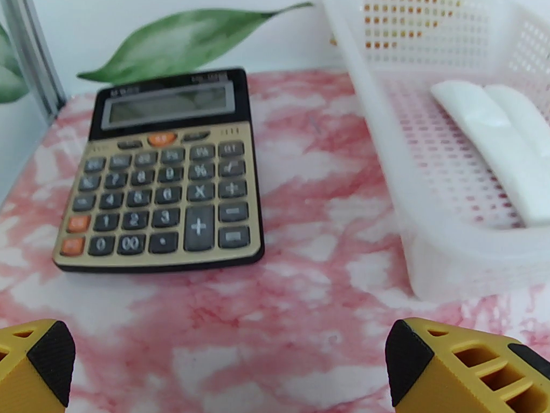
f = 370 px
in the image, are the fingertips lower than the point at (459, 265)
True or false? True
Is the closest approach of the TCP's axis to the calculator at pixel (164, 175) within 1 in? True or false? False
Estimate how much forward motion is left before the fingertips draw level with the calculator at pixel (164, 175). Approx. 17 cm
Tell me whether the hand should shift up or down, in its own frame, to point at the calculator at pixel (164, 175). Down
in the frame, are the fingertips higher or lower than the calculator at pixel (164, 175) Lower
